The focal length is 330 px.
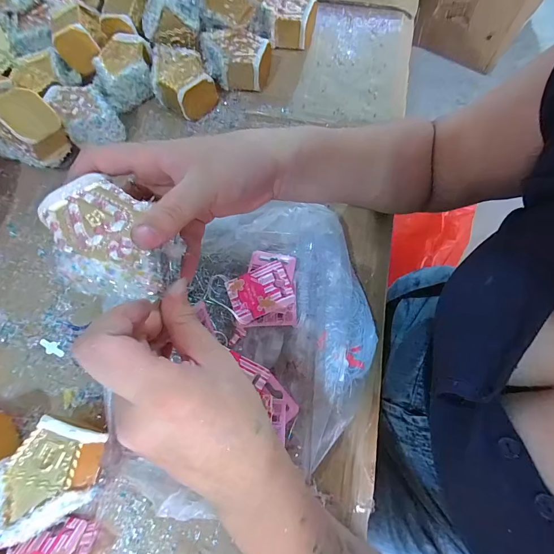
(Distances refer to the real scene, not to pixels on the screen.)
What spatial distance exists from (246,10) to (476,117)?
28.3 cm

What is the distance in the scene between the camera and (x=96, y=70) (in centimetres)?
40.5

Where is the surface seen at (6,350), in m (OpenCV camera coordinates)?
(-0.272, 0.073, 0.333)

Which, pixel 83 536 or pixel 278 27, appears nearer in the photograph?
pixel 83 536

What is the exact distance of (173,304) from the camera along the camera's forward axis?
0.203 metres

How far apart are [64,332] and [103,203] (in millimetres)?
197

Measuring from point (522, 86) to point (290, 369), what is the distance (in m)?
0.302

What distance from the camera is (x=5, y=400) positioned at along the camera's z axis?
0.317 metres

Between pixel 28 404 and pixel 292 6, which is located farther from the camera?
pixel 292 6

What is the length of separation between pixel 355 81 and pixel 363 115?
0.196 feet

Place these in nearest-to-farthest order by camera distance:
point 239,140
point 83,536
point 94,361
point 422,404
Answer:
1. point 94,361
2. point 239,140
3. point 83,536
4. point 422,404

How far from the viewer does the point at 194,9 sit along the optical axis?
404 millimetres

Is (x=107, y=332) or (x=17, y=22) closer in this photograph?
(x=107, y=332)

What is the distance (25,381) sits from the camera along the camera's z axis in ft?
1.063

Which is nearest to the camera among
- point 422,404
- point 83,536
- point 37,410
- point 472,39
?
point 83,536

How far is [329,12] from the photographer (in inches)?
18.87

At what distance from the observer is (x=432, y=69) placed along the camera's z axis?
1367 millimetres

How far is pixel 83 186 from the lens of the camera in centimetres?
21.1

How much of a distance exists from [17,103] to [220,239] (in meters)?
0.239

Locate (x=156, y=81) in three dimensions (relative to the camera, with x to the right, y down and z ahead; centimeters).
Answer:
(-14.3, -23.3, 39.5)

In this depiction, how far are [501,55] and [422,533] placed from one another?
1748 millimetres

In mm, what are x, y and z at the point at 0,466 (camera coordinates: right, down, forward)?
(-216, 147, 258)

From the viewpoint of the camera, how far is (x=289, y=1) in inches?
16.79
